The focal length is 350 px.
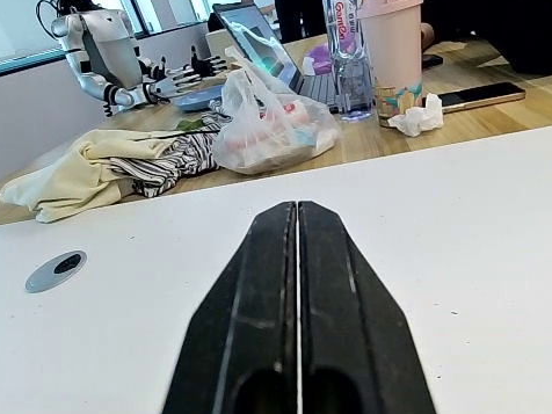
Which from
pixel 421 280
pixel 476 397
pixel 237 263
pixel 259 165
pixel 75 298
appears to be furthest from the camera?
pixel 259 165

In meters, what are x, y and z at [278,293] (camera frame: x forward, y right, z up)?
(0.065, 0.001, -0.016)

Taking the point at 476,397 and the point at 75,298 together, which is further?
the point at 75,298

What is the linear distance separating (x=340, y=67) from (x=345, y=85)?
2.8 centimetres

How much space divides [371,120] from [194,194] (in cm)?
31.2

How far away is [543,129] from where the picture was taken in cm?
36.6

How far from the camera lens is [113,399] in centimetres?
22.2

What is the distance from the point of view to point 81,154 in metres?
0.499

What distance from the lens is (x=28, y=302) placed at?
340 millimetres

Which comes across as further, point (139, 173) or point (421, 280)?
point (139, 173)

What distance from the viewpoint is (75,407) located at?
22.5cm

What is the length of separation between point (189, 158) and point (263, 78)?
17.1 cm

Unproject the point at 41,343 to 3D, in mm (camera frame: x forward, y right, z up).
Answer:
(286, -183, -107)

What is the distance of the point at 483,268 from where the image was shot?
0.233 meters

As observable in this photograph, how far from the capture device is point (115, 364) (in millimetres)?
247

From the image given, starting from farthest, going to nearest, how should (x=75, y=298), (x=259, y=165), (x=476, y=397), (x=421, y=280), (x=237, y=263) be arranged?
(x=259, y=165) → (x=75, y=298) → (x=421, y=280) → (x=476, y=397) → (x=237, y=263)

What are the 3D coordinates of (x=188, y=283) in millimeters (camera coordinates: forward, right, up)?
(302, -74, -64)

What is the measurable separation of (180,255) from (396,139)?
322mm

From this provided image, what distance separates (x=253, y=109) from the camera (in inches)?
19.35

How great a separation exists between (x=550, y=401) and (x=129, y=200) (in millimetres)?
503

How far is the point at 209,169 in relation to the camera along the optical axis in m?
0.547

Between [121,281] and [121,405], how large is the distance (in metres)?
0.134
